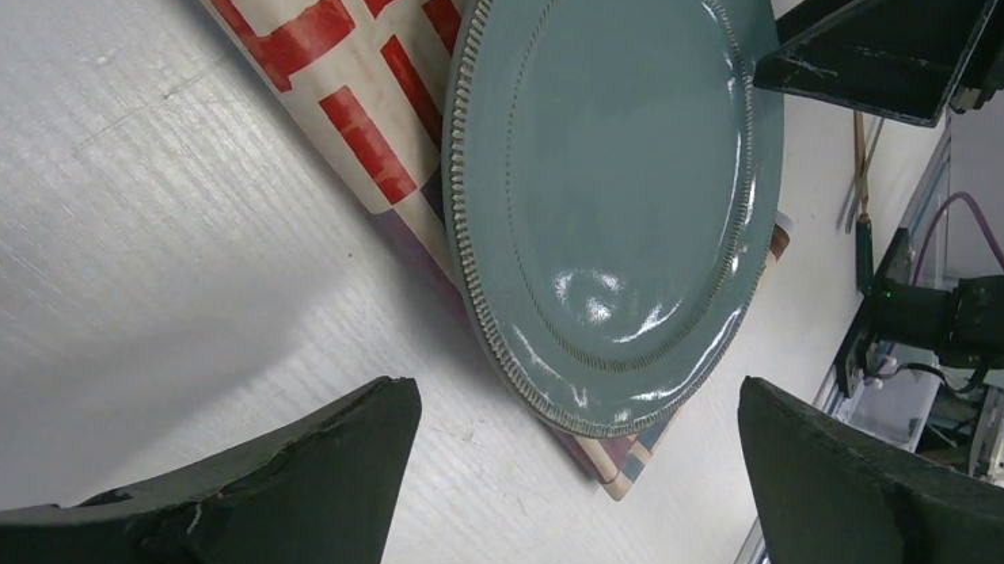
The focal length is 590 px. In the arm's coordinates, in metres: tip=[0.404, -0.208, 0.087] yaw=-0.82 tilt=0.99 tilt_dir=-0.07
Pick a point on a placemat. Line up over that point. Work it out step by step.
Placemat: at (345, 45)
Spot straight below the gripper: (413, 347)
Error right in the picture ~ -0.024 m
Error up in the picture ~ 0.088 m
Picture right, in the arm's axes = (cos(yaw), sin(yaw)) = (cos(-0.82), sin(-0.82)) = (0.682, -0.731)
Picture up, in the arm's axes = (-sin(yaw), cos(yaw)) = (0.731, 0.682)
Move = error right * picture right + error up * picture up = -0.024 * (0.682, -0.731) + 0.088 * (0.731, 0.682) = (0.048, 0.078) m
Goal = tip + move = (0.404, -0.208) + (0.048, 0.078) = (0.452, -0.130) m
Length of the move = sqrt(0.048**2 + 0.078**2) = 0.092 m
Already lined up (within 0.02 m)? 0.092 >= 0.02, so no
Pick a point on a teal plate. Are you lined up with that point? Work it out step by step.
Teal plate: at (612, 147)
Spot straight below the gripper: (413, 347)
Error right in the picture ~ 0.088 m
Error up in the picture ~ 0.066 m
Picture right, in the arm's axes = (cos(yaw), sin(yaw)) = (cos(-0.82), sin(-0.82)) = (0.682, -0.731)
Picture up, in the arm's axes = (-sin(yaw), cos(yaw)) = (0.731, 0.682)
Move = error right * picture right + error up * picture up = 0.088 * (0.682, -0.731) + 0.066 * (0.731, 0.682) = (0.108, -0.019) m
Goal = tip + move = (0.404, -0.208) + (0.108, -0.019) = (0.512, -0.227) m
Length of the move = sqrt(0.108**2 + (-0.019)**2) = 0.110 m
Lined up (within 0.02 m)? 0.110 >= 0.02, so no
